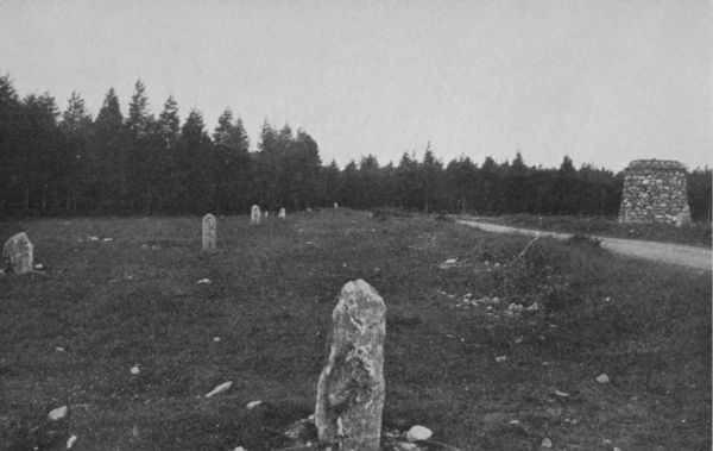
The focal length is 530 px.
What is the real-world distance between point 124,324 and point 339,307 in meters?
8.53

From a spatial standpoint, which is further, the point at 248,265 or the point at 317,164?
the point at 317,164

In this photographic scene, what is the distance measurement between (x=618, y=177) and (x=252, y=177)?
45.4 metres

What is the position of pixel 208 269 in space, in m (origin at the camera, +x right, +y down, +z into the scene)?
(-5.38, 1.60, 19.22)

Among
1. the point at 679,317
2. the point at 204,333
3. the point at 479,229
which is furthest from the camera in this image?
the point at 479,229

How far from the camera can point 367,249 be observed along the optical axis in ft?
72.7

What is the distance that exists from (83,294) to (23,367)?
17.8ft

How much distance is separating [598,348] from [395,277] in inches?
305

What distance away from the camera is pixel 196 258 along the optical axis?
70.4 ft

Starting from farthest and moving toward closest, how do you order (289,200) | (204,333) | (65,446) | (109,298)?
(289,200) → (109,298) → (204,333) → (65,446)

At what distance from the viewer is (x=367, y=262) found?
1969 centimetres

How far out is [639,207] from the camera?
2525cm

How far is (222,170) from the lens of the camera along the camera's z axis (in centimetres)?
5853

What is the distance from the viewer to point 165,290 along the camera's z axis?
16047 millimetres

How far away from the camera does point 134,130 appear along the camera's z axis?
56531mm

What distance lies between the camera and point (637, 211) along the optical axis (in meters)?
25.3

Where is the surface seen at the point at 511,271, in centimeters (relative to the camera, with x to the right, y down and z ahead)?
(463, 138, 1577)

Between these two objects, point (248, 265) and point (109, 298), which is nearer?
point (109, 298)

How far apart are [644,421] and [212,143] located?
56239 mm

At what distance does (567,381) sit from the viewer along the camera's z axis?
9.23 metres

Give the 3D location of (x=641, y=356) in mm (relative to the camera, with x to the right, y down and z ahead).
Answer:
(5255, 2414, 9750)

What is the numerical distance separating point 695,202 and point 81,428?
69.5 m

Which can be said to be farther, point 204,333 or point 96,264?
point 96,264
